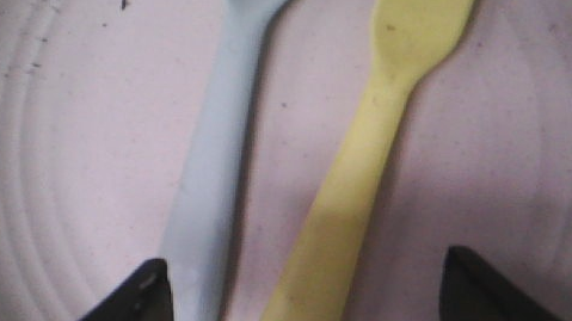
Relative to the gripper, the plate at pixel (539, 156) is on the right.
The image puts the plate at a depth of 6.0 in.
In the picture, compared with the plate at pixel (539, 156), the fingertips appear lower.
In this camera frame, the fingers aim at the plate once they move up.
